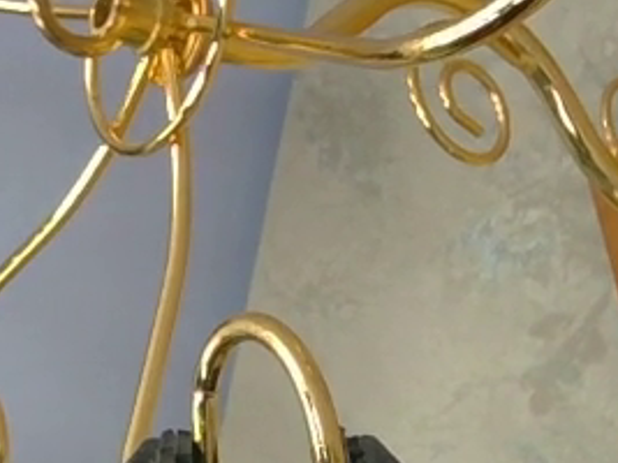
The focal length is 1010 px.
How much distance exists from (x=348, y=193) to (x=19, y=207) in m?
0.219

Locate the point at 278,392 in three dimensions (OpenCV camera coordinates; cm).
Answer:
(-2.2, 11.2, 70.3)

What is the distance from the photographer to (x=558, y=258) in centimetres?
52.3

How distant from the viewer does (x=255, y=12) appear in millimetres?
720

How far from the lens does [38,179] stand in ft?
2.189

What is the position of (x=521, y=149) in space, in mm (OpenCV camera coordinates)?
(115, -45, 548)

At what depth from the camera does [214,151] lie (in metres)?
0.727

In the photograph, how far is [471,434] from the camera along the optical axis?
55.9 centimetres

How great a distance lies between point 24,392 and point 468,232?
330 mm

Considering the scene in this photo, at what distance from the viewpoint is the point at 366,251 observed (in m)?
0.644

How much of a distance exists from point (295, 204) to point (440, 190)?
14.6cm

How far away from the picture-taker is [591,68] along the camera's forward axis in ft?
1.690

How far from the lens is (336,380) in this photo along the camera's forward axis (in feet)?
2.146
